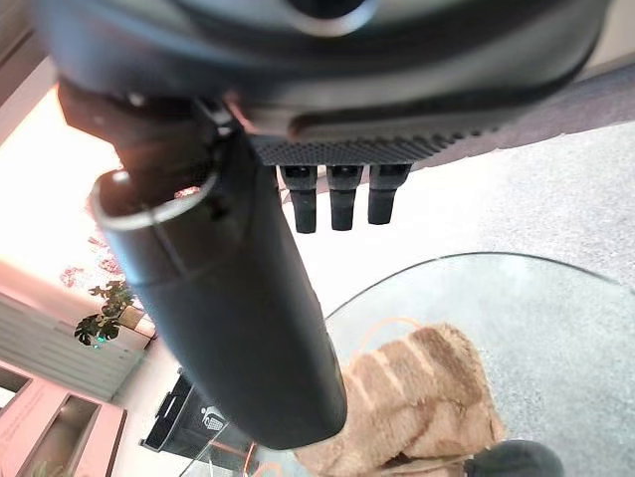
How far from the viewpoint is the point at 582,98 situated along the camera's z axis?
2.565 feet

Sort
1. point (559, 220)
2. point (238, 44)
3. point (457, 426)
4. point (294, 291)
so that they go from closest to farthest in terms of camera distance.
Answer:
1. point (238, 44)
2. point (294, 291)
3. point (457, 426)
4. point (559, 220)

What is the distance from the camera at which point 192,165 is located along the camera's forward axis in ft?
0.183

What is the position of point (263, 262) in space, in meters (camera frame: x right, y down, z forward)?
(-0.011, 0.005, 0.060)

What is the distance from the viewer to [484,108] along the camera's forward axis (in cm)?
6.0

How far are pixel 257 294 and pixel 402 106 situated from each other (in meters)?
0.047

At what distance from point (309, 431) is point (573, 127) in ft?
3.214

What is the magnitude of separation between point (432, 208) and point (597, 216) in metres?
0.473

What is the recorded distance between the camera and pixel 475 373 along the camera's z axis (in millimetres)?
205

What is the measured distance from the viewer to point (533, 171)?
77.7cm

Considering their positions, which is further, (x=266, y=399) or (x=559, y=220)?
(x=559, y=220)

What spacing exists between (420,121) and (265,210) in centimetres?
3.7

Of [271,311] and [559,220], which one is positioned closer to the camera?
[271,311]

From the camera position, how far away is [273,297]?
0.064 meters

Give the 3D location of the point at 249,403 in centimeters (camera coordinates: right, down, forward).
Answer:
(-1.8, 4.3, 7.6)

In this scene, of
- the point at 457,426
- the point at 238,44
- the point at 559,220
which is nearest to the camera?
the point at 238,44

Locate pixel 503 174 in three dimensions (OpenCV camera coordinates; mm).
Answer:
(521, -179, 856)

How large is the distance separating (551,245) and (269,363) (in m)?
0.754

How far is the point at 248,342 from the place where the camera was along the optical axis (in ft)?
0.214

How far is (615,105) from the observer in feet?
2.275

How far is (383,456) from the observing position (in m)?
0.204

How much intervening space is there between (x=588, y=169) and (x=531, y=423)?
0.547 m

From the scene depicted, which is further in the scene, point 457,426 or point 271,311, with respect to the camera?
point 457,426
